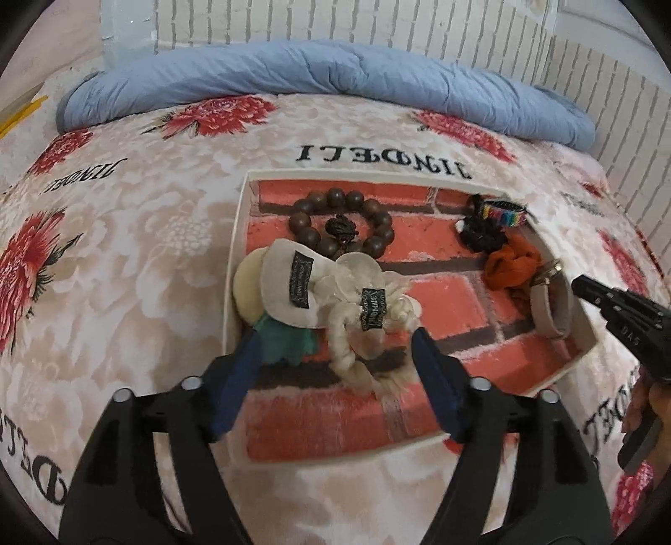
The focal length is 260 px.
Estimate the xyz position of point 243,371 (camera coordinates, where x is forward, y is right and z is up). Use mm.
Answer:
(87, -35, -39)

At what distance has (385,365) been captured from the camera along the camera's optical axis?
0.163 metres

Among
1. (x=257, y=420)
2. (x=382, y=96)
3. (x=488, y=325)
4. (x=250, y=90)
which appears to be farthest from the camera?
(x=382, y=96)

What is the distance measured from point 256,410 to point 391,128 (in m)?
0.491

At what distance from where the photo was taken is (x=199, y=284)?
182mm

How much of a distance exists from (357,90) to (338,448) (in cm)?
71.1

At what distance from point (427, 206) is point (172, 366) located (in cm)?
29.6

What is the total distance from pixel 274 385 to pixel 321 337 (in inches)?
1.77

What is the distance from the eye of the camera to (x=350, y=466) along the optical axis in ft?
0.395

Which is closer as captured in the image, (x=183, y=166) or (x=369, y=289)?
(x=369, y=289)

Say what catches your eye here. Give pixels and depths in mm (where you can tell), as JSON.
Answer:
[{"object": "rolled blue quilt", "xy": [327, 80], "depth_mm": 532}, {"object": "cream hair ties", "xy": [336, 289]}, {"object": "brown bead bracelet", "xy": [342, 224]}, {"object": "white tray", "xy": [237, 252], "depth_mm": 177}]

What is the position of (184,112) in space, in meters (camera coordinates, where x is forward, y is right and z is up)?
(0.445, -0.348, 0.355)

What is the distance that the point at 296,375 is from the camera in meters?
0.151

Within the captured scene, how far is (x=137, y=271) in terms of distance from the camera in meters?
0.179

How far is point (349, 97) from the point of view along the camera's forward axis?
56.6 cm

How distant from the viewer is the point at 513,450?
0.402 feet

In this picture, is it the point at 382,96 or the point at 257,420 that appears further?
the point at 382,96

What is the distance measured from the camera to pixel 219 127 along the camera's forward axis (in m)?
0.385
